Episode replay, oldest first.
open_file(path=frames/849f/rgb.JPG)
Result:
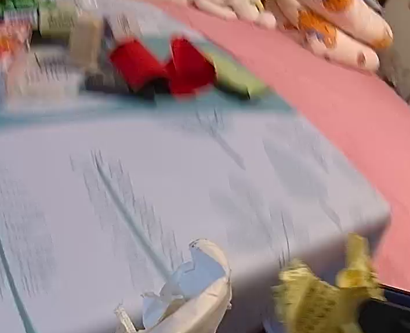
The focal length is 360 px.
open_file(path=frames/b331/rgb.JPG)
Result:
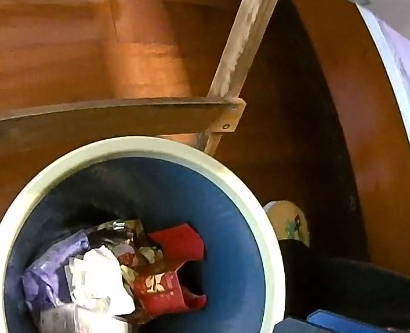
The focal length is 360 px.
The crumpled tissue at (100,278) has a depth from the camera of thirty-six centimetres.
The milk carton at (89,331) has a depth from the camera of thirty-three centimetres.
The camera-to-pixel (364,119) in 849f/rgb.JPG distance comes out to one hundred thirteen centimetres.
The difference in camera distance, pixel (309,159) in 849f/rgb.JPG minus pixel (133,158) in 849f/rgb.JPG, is eleven centimetres.
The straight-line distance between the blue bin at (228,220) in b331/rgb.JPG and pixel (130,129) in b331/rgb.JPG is fifteen centimetres.
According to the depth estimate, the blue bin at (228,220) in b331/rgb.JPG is thirty-three centimetres from the camera.
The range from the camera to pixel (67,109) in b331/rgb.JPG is thirty-four centimetres.
